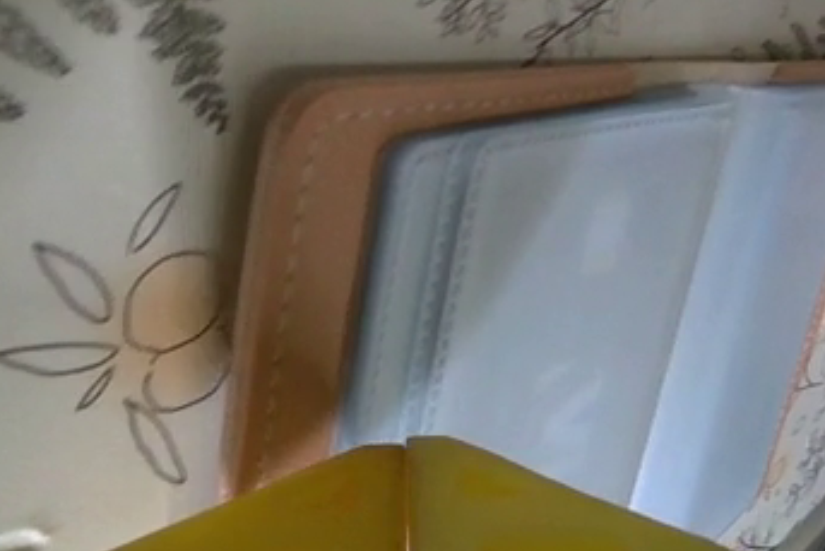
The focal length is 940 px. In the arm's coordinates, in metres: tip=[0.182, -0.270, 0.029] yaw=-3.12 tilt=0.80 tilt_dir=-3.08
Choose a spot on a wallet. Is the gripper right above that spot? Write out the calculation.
Wallet: at (561, 268)
Going straight down, the gripper lands at: (364, 456)
Gap right in the picture ≈ 0.030 m
Gap up in the picture ≈ 0.010 m
Picture right, in the arm's axes = (cos(yaw), sin(yaw)) = (cos(-3.12), sin(-3.12)) = (-1.000, -0.022)
Picture up, in the arm's axes = (-sin(yaw), cos(yaw)) = (0.022, -1.000)
Move = gap right · picture right + gap up · picture up = 0.030 · (-1.000, -0.022) + 0.010 · (0.022, -1.000) = (-0.030, -0.011) m
Goal = tip + move = (0.182, -0.270) + (-0.030, -0.011) = (0.152, -0.281) m
Distance to move = √((-0.030)² + (-0.011)²) = 0.032 m
Lined up (within 0.02 m)? 0.032 ≥ 0.02, so no
